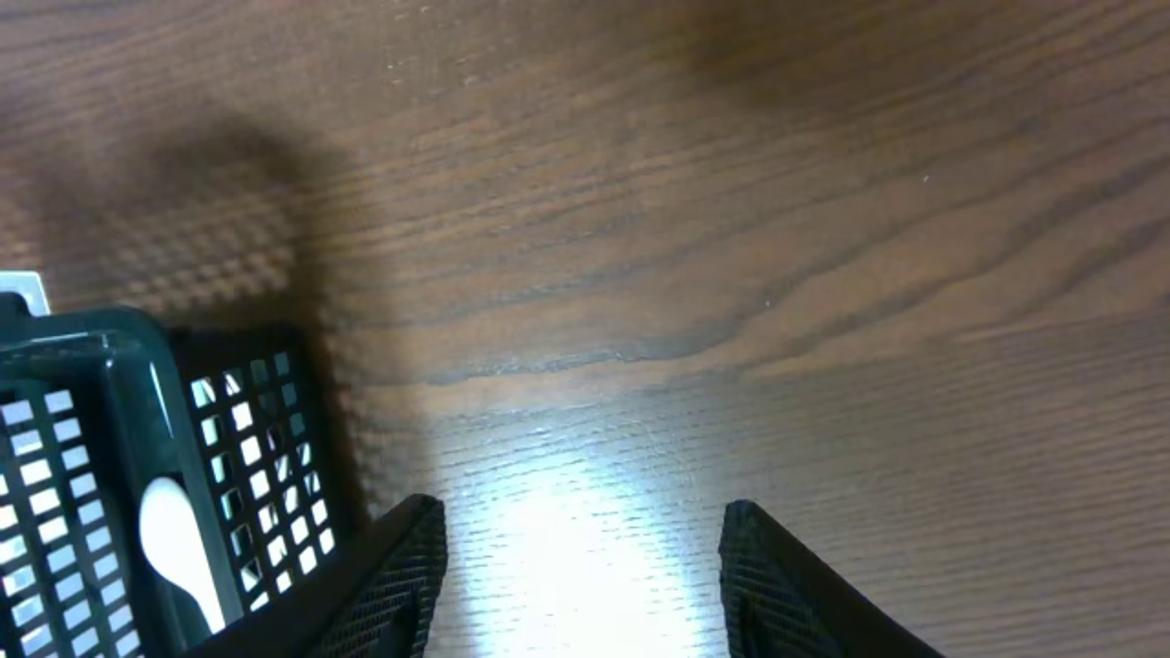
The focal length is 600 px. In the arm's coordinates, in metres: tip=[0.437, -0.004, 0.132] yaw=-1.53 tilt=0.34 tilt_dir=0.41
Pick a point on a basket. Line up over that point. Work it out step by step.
Basket: at (139, 403)
Where the gripper would land: (626, 374)
Error right in the picture ≈ -0.215 m
Error up in the picture ≈ -0.020 m
Picture right, in the arm's axes = (cos(yaw), sin(yaw)) = (cos(-1.53), sin(-1.53)) = (0.041, -0.999)
Picture up, in the arm's axes = (-sin(yaw), cos(yaw)) = (0.999, 0.041)
Move = error right × picture right + error up × picture up = -0.215 × (0.041, -0.999) + (-0.020) × (0.999, 0.041) = (-0.029, 0.214) m
Target = tip + move = (0.437, -0.004) + (-0.029, 0.214) = (0.408, 0.210) m
Distance to move = √((-0.029)² + 0.214²) = 0.216 m
Lined up to begin with (within 0.02 m)? 0.216 ≥ 0.02, so no
